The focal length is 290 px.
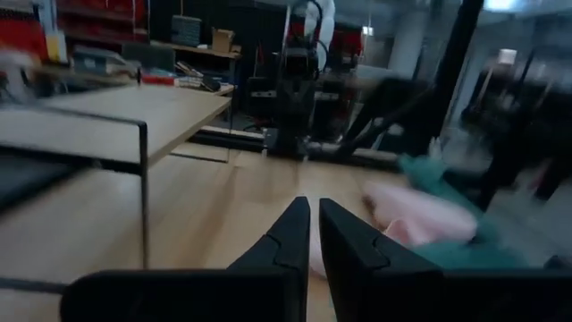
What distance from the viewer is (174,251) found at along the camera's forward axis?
1.182 feet

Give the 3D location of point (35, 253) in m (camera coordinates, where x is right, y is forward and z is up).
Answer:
(-0.285, 0.323, -0.101)

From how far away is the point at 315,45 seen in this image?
2.052 ft

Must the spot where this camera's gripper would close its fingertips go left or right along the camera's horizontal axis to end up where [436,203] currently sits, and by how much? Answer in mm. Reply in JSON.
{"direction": "right", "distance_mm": 222}

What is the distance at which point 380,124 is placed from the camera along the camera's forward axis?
2.478 feet

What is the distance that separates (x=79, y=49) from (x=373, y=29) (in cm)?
345.7

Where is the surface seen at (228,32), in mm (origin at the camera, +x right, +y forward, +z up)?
(-948, 4573, 2078)

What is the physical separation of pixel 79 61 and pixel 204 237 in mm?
2174

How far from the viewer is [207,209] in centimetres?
46.2

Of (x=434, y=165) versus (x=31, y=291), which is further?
(x=434, y=165)

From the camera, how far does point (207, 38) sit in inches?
181.06

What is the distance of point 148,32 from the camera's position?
4.340m

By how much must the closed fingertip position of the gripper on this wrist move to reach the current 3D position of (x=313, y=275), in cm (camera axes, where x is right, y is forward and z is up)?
(2.1, 24.6, -11.8)

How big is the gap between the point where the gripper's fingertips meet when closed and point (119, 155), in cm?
21.7

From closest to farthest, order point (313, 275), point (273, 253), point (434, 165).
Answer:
point (273, 253) < point (313, 275) < point (434, 165)

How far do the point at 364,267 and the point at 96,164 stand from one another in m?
0.255

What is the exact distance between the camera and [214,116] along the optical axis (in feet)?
1.491

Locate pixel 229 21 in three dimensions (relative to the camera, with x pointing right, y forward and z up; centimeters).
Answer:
(-92.6, 453.0, 222.8)

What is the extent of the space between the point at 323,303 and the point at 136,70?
2.567 meters

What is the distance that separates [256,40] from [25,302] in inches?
190.27

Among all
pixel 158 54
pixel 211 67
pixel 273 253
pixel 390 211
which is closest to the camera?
pixel 273 253

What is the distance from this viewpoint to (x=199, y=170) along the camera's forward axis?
59.7 centimetres

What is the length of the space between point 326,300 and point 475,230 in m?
0.236

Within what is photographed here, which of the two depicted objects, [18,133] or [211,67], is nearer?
[18,133]

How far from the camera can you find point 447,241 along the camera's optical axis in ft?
1.222

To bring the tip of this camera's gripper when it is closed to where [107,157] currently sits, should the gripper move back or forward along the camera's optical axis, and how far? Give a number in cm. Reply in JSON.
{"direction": "forward", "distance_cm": 13.6}

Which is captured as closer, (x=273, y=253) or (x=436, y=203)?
(x=273, y=253)
